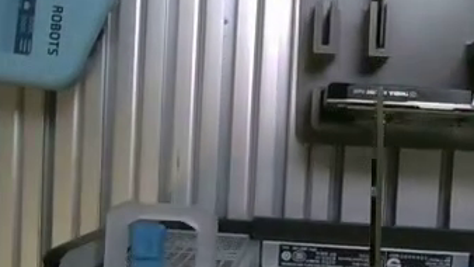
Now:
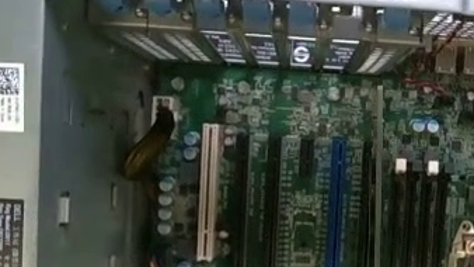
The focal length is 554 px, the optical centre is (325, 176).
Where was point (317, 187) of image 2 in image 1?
out of view
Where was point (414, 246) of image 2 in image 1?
out of view
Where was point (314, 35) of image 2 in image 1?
out of view
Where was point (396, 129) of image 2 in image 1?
out of view
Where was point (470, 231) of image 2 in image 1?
out of view
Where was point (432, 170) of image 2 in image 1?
out of view
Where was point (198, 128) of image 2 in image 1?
out of view
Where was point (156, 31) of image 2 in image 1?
out of view
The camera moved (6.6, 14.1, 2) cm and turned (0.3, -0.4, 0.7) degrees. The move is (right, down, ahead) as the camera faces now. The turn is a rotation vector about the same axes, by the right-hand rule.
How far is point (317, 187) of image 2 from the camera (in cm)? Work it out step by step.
In image 1: out of view, so can't triangulate
Depth ≈ 36.0 cm
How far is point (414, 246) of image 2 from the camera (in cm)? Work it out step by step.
In image 1: out of view, so can't triangulate
Depth ≈ 36.5 cm
